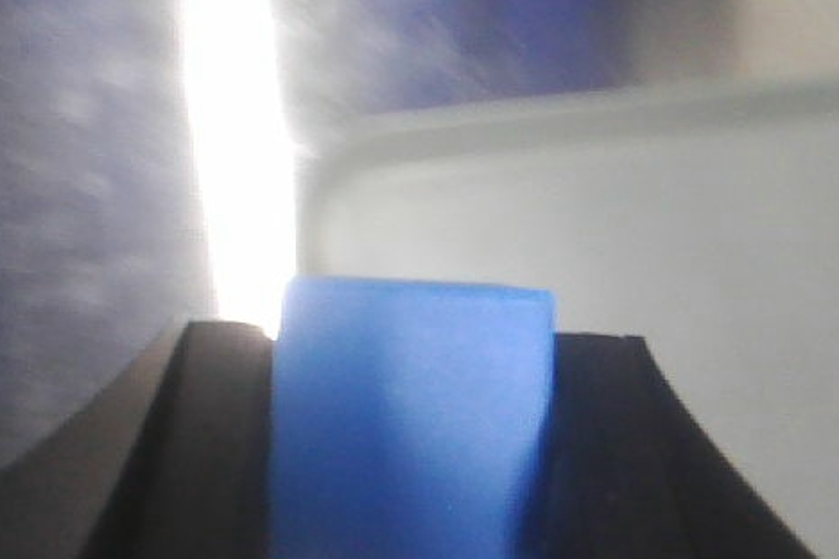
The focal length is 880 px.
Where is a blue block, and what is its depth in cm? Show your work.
Position in the image: (413, 386)
Edge pixels: (273, 423), (544, 435)
Size in pixels = √((544 - 273)² + (435 - 423)²) = 271 px
Physical size ≈ 3.1 cm
Depth = focal length × physical size / size in pixels = 880 × 3.1 / 271 = 10.1 cm
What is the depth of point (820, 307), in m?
0.27
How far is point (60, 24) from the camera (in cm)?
27.5
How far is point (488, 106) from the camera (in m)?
0.29
